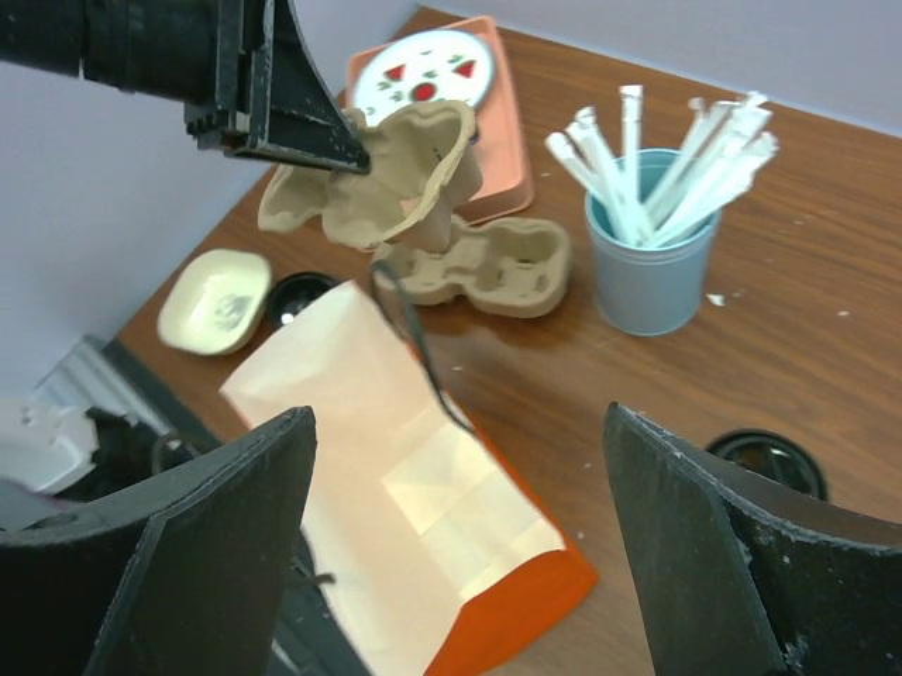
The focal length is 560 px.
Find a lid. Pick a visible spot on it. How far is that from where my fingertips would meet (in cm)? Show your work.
Where the fingertips would meet: at (457, 413), depth ~ 14.9 cm
Lid: at (433, 64), depth ~ 79.1 cm
Forward = object depth - fingertip depth = 79.1 - 14.9 = 64.2 cm
Right of the fingertips ~ -4.0 cm
Down from the fingertips ~ -42.4 cm
Total distance = sqrt(forward**2 + right**2 + down**2) = sqrt(64.2**2 + (-4.0)**2 + (-42.4)**2) = 77.0 cm
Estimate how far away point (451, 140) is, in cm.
32.9
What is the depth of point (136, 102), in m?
0.673
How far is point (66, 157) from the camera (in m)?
0.648
